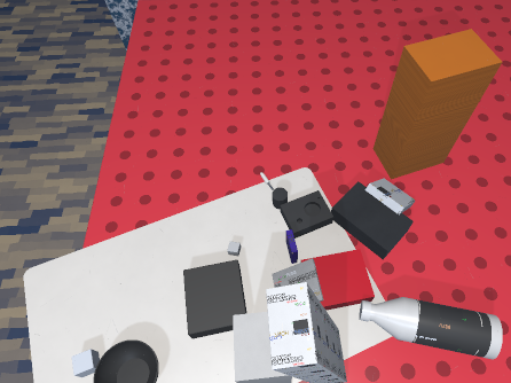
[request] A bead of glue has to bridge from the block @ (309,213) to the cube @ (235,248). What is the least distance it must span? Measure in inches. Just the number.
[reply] 3.6
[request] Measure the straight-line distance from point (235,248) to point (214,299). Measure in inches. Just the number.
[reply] 3.8
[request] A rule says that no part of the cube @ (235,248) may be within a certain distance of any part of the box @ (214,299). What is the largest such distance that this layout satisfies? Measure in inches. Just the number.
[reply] 0.7
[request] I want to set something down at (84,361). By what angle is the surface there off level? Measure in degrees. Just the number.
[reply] 0
